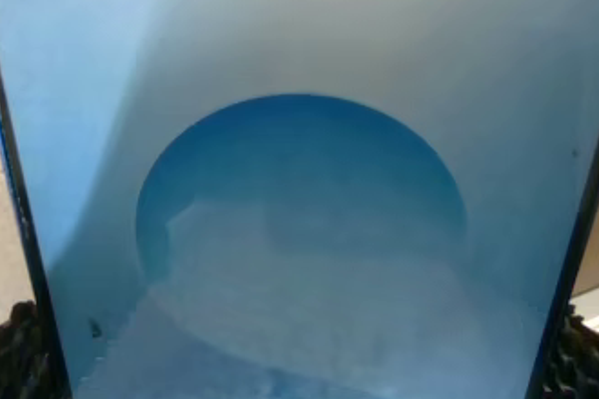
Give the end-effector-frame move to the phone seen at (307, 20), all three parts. 0.1 cm to the right, then 5.5 cm up, then 0.7 cm back
